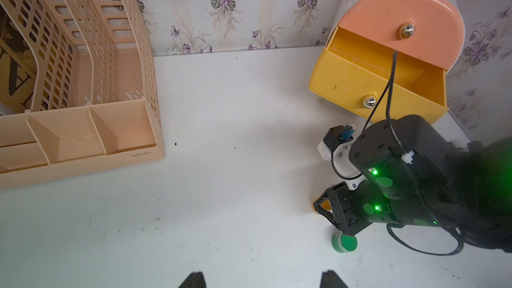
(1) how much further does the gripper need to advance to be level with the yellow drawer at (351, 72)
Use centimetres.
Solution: That'd be 30.5 cm.
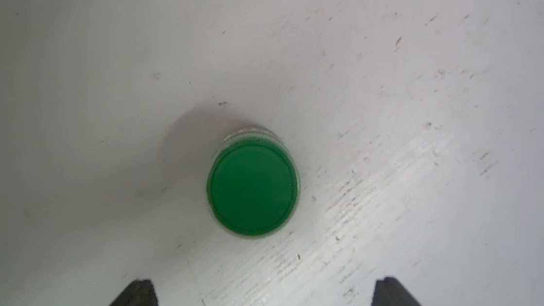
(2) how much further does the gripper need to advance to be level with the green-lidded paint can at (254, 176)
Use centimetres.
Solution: That'd be 2.7 cm.
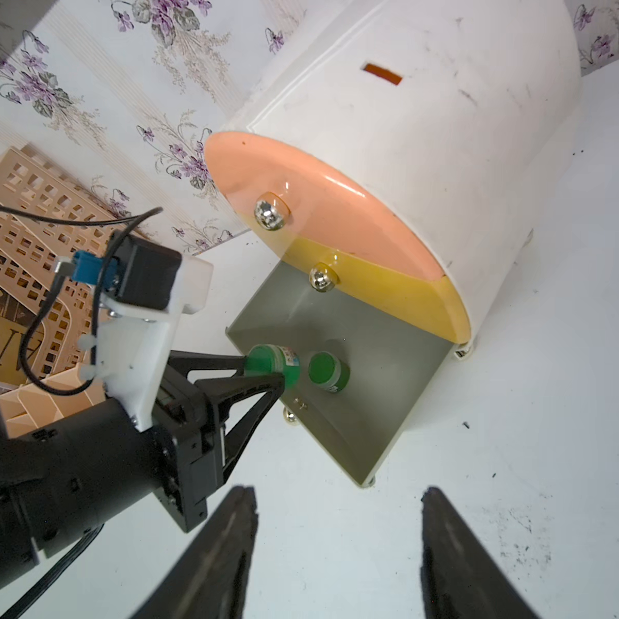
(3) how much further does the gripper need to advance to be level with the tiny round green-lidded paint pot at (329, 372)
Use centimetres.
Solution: That'd be 21.7 cm.
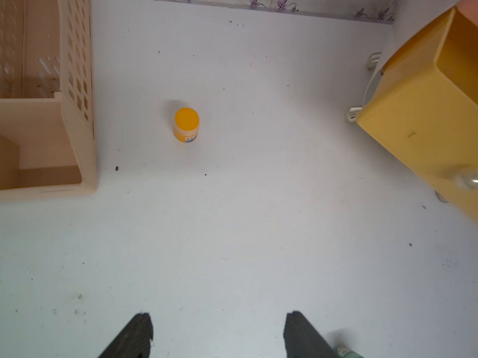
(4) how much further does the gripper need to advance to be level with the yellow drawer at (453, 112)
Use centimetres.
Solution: That'd be 14.0 cm.
